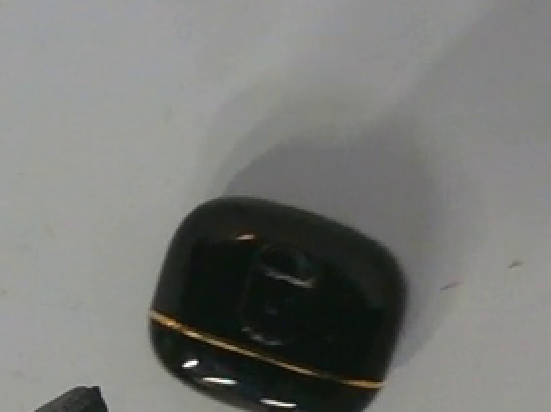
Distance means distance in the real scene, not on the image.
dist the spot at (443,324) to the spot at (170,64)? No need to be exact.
About 0.09 metres
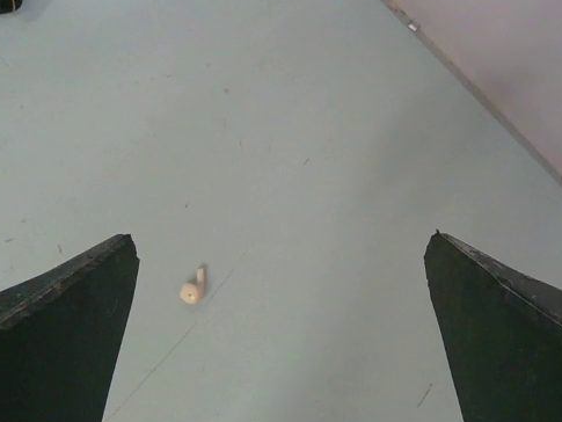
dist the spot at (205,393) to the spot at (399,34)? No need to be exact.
About 0.45 metres
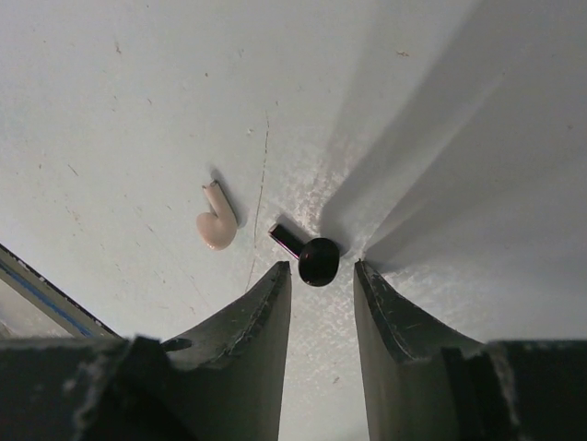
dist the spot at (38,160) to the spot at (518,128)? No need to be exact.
About 0.26 metres
